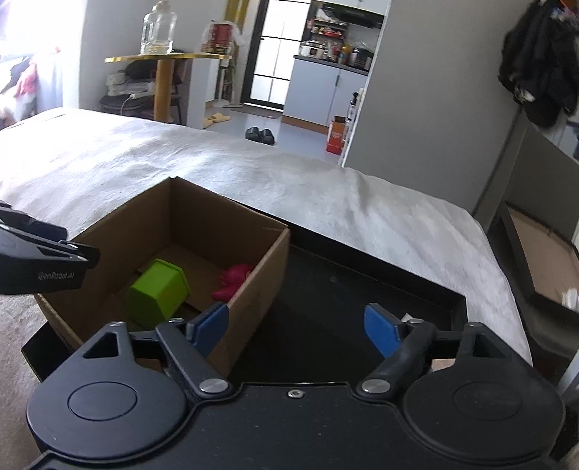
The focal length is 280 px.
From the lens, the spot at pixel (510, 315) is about 35cm away.
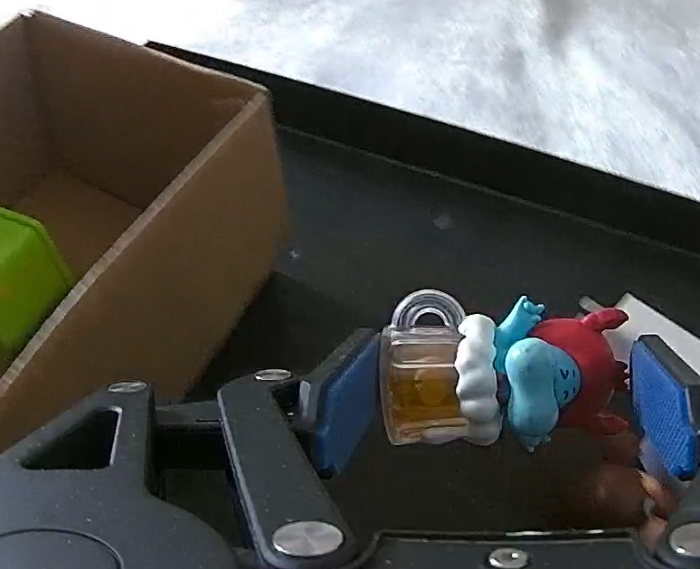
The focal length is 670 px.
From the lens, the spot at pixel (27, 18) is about 29cm away.
